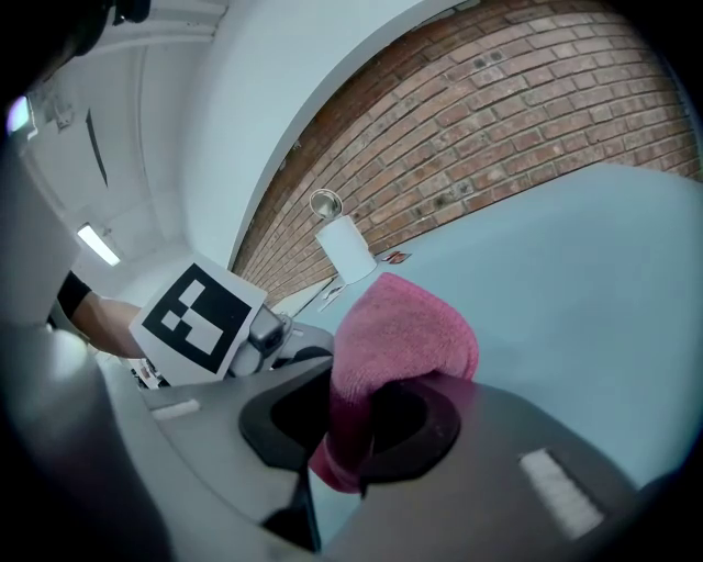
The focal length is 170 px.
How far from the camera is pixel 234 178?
810 millimetres

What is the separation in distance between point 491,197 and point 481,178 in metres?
0.07

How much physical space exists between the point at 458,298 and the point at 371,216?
1.858ft

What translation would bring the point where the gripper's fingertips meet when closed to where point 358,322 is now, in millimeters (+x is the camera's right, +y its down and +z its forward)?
(9, -25, -8)

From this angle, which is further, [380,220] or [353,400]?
[380,220]

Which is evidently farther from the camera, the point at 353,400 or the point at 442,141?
the point at 442,141

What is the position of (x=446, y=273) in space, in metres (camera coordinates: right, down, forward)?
(0.170, -0.004, 0.287)

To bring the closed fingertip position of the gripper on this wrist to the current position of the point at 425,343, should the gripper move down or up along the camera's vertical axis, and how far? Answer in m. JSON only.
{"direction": "up", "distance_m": 0.019}

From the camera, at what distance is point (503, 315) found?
0.14 meters

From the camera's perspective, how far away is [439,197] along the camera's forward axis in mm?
521

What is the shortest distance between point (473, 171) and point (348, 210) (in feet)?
1.72

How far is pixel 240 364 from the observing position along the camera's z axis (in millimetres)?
85

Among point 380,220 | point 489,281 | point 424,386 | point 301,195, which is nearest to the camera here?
point 424,386

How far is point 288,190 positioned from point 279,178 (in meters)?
0.10

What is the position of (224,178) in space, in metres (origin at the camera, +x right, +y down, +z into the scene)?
(-0.897, -0.671, 0.859)

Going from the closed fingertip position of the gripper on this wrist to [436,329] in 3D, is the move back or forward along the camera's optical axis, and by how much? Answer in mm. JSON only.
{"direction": "back", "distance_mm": 25}

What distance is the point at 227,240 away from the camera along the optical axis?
1298 mm

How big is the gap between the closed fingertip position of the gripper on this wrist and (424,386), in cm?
5.9

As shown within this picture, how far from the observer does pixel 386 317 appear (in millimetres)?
95

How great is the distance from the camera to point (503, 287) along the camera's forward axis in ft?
0.57

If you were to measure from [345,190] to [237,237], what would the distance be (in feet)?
3.53

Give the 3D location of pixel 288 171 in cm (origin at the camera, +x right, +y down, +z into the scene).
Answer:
(-36.2, -56.3, 76.9)

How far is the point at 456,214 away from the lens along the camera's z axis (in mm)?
522

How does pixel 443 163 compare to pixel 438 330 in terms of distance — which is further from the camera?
pixel 443 163

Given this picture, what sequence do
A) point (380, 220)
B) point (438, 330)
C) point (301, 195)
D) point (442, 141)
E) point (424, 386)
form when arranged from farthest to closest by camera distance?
point (301, 195) > point (380, 220) > point (442, 141) > point (438, 330) > point (424, 386)

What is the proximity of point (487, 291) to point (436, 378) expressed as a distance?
185mm

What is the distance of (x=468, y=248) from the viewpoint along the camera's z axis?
0.31m
